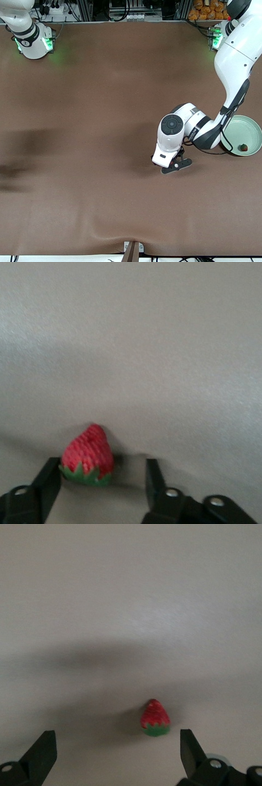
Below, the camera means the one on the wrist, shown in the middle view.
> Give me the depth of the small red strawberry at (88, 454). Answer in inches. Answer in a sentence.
The small red strawberry at (88, 454) is at a depth of 5.2 inches.
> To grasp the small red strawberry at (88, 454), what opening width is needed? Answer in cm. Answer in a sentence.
The true width of the small red strawberry at (88, 454) is 3.0 centimetres.
